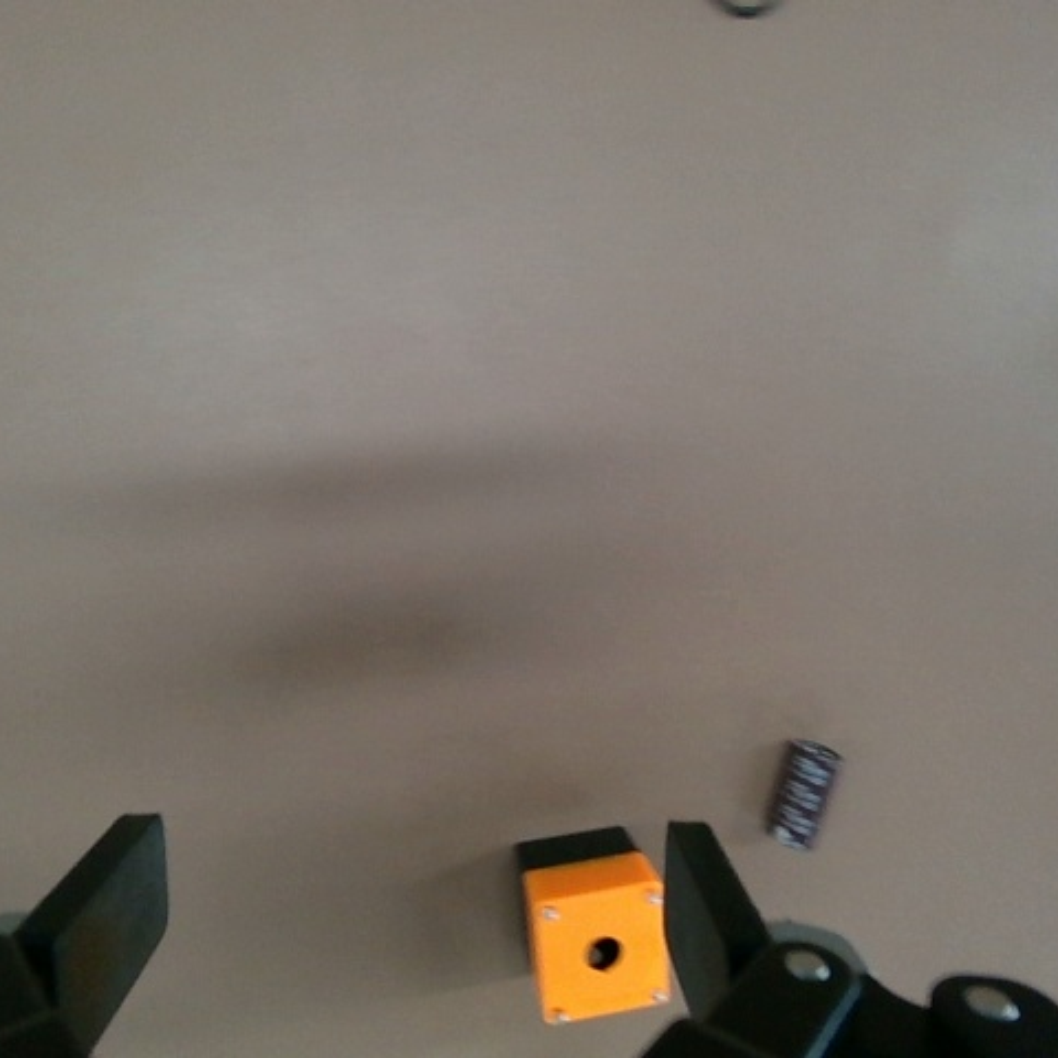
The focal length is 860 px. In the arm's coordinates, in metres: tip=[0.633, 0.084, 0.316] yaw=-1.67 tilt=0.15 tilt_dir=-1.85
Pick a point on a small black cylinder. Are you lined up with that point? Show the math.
Small black cylinder: pixel (810, 765)
Where the gripper would land: (372, 560)
Gap right in the picture: about 0.261 m
Gap up in the picture: about -0.134 m
Picture right, in the arm's axes = (cos(yaw), sin(yaw)) = (cos(-1.67), sin(-1.67)) = (-0.099, -0.995)
Picture up, in the arm's axes = (-sin(yaw), cos(yaw)) = (0.995, -0.099)
Move = gap right * picture right + gap up * picture up = 0.261 * (-0.099, -0.995) + (-0.134) * (0.995, -0.099) = (-0.159, -0.246) m
Target = tip + move = (0.633, 0.084) + (-0.159, -0.246) = (0.474, -0.162) m
Distance to move = sqrt((-0.159)^2 + (-0.246)^2) = 0.293 m
Lined up (within 0.02 m)? 0.293 >= 0.02, so no
